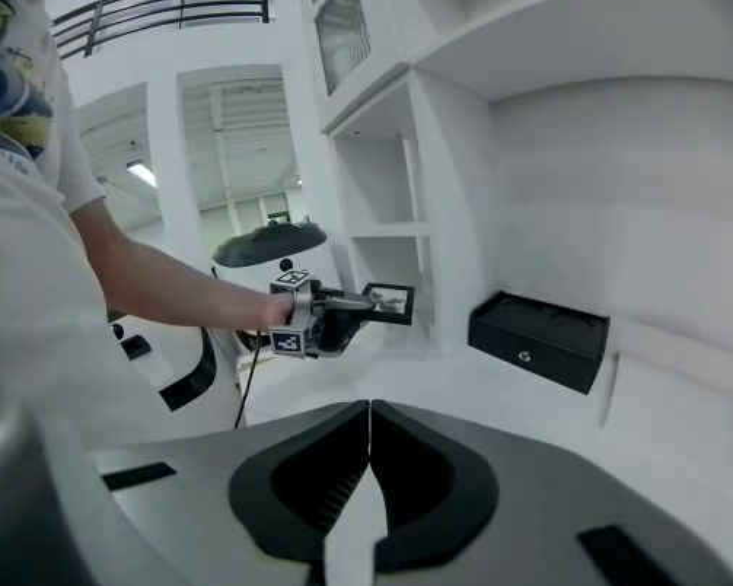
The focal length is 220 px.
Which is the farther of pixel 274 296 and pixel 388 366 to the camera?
pixel 388 366

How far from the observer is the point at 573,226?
308mm

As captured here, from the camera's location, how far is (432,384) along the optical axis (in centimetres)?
35.5

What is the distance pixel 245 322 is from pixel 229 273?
0.606 meters

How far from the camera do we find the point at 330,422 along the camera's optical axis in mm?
83

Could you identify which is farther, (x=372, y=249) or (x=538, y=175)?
(x=372, y=249)

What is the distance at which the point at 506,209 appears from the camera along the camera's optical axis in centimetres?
40.6

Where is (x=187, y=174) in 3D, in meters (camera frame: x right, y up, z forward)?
(-1.150, 0.765, 1.105)

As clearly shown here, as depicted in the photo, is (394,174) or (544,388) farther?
(394,174)

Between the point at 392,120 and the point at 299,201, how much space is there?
511.2 centimetres

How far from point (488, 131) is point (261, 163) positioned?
14.168 ft

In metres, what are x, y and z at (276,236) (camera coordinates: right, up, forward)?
(-0.354, 0.220, 0.823)

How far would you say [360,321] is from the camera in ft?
1.342

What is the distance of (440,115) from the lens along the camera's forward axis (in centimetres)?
27.6

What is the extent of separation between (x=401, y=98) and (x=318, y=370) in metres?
0.541

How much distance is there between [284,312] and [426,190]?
0.954 feet

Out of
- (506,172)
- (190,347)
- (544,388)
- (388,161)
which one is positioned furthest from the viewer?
(190,347)

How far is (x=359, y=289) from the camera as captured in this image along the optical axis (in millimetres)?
598

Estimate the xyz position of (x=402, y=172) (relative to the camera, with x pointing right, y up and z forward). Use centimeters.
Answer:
(10.1, 34.1, 57.8)

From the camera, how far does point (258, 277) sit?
80.4cm

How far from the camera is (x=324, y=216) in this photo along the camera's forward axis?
1.317 metres

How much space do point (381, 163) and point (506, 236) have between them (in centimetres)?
36.1

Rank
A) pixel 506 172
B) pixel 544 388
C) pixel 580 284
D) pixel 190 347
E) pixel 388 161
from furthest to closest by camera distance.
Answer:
pixel 190 347, pixel 388 161, pixel 506 172, pixel 580 284, pixel 544 388
